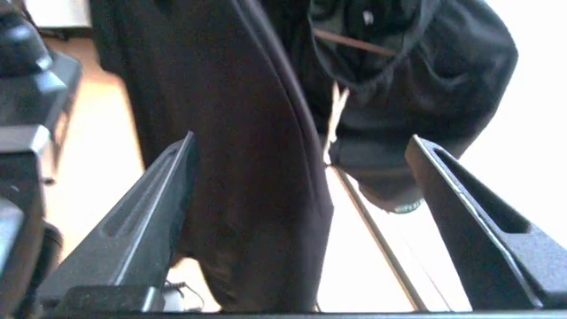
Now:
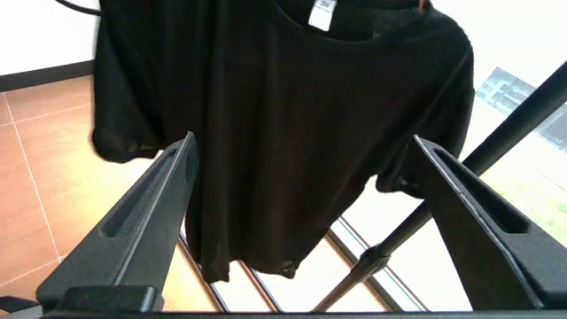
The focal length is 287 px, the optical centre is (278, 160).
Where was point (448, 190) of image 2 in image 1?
on the gripper
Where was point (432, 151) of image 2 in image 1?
on the gripper
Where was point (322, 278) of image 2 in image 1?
out of view
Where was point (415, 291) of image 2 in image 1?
out of view
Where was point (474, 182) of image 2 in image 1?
on the gripper
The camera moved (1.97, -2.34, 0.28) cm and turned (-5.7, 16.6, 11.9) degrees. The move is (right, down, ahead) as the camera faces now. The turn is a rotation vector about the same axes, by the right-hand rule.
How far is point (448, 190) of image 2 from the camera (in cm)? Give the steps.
Same point in image 1: it moves with the camera, so can't triangulate
Depth: about 11.2 cm
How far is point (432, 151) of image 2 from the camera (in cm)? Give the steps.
Same point in image 1: it moves with the camera, so can't triangulate
Depth: about 12.8 cm
